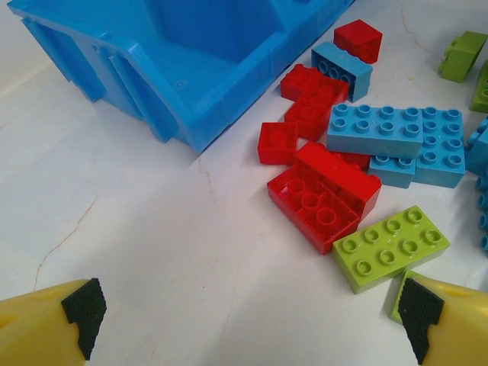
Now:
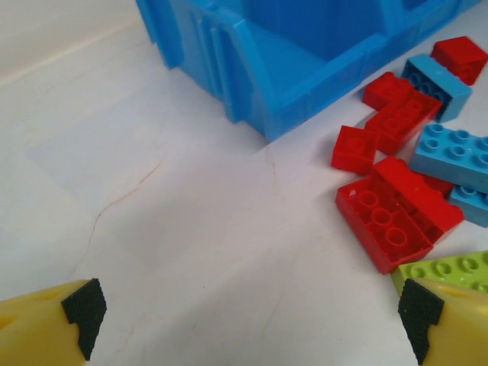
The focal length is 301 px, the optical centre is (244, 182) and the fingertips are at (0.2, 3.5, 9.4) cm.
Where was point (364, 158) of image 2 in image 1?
[288, 149]
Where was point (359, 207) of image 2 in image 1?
[289, 196]
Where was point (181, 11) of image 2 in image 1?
[84, 44]
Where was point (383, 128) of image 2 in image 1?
[301, 117]
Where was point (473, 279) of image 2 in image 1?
[398, 238]
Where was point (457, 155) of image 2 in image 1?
[363, 128]
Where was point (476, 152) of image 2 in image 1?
[378, 122]
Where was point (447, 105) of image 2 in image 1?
[354, 84]
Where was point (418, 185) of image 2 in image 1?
[337, 164]
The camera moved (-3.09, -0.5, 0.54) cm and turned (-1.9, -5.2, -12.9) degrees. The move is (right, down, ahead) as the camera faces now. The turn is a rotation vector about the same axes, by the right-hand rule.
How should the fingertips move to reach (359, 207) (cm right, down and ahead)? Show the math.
In image 1: (289, 196)
Lens distortion: small
Corrected for the turn = (289, 196) rotated by (1.9, 5.2, 12.9) degrees = (314, 199)
Shift in x = 314 - 359 = -45 px
Pixels from centre = 314 - 244 = 70 px
Depth = (focal length · move right - pixels from centre · move ahead) / shift = (301 · (-3.09) - 70 · 0.54) / (-45) = (-930.09 - 37.8) / (-45) = -967.89 / (-45) = 21.5 cm
Right of the camera = (x - centre x) · depth / focal length = (359 - 244) · 21.5 / 301 = 8.2 cm
Down from the camera = (y - centre y) · depth / focal length = (207 - 182) · 21.5 / 301 = 1.8 cm
Offset = (right, down, depth) - fingertips = (8.2, 1.8, 21.5) - (0.2, 3.5, 9.4) = (8.0, -1.7, 12.1) cm
Would closing now pinch that exact spot? no
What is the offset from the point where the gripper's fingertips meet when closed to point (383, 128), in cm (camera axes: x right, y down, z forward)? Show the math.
In image 1: (301, 117)
Lens distortion: small
Corrected for the turn = (301, 117) rotated by (1.9, 5.2, 12.9) degrees = (345, 123)
Shift in x = 345 - 383 = -38 px
Pixels from centre = 345 - 244 = 101 px
Depth = (focal length · move right - pixels from centre · move ahead) / shift = (301 · (-3.09) - 101 · 0.54) / (-38) = (-930.09 - 54.54) / (-38) = -984.63 / (-38) = 25.9 cm
Right of the camera = (x - centre x) · depth / focal length = (383 - 244) · 25.9 / 301 = 12.0 cm
Down from the camera = (y - centre y) · depth / focal length = (128 - 182) · 25.9 / 301 = -4.6 cm
Offset = (right, down, depth) - fingertips = (12.0, -4.6, 25.9) - (0.2, 3.5, 9.4) = (11.8, -8.1, 16.5) cm
Would closing now pinch that exact spot? no
